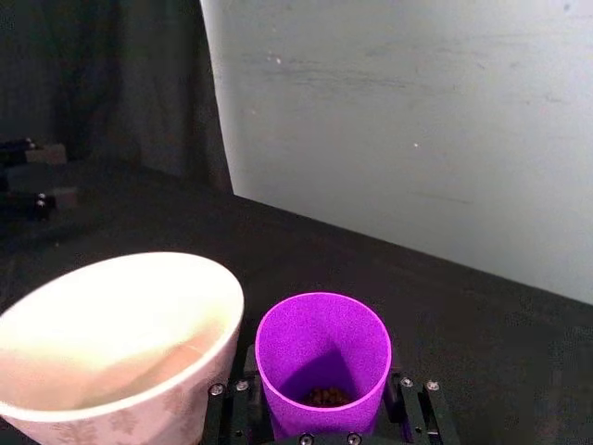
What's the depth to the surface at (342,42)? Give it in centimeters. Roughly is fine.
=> roughly 68 cm
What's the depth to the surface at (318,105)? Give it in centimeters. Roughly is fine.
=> roughly 76 cm
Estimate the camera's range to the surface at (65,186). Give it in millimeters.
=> roughly 630 mm
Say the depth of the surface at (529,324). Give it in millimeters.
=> roughly 300 mm
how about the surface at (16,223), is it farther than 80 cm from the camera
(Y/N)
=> N
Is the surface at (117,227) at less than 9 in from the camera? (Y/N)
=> N
